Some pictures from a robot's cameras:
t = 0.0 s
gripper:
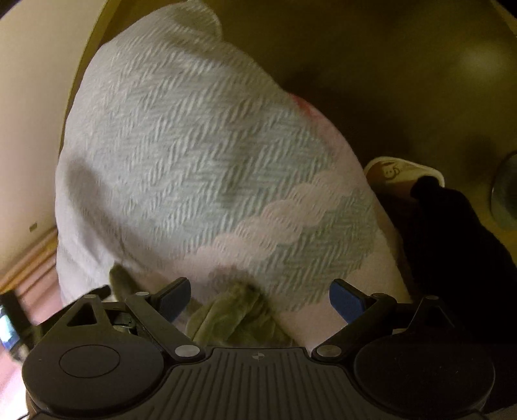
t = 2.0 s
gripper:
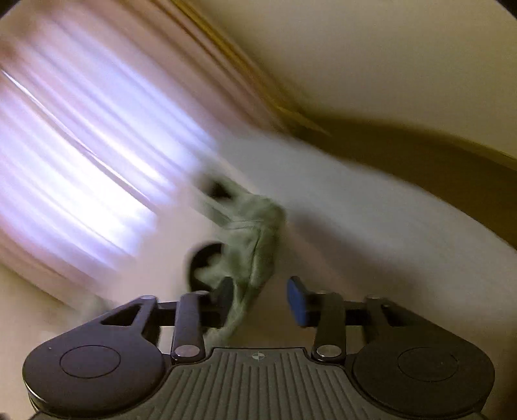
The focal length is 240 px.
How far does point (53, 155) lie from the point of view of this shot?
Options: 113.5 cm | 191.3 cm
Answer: 113.5 cm
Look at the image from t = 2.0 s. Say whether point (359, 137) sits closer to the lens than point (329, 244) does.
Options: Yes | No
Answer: No
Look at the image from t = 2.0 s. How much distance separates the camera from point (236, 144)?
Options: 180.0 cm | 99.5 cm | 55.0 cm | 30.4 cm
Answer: 99.5 cm
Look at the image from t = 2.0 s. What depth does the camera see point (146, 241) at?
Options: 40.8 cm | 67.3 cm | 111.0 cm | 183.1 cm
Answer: 111.0 cm
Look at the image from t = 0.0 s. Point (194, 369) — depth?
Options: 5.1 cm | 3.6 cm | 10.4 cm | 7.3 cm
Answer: 5.1 cm
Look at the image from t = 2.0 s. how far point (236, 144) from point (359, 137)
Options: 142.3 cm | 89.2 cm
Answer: 89.2 cm
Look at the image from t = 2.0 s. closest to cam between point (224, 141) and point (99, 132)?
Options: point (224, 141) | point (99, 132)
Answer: point (224, 141)
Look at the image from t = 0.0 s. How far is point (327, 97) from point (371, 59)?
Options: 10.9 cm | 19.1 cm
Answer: 19.1 cm
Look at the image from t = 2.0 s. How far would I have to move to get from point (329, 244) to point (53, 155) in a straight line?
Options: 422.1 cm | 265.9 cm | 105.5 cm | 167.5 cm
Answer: 167.5 cm
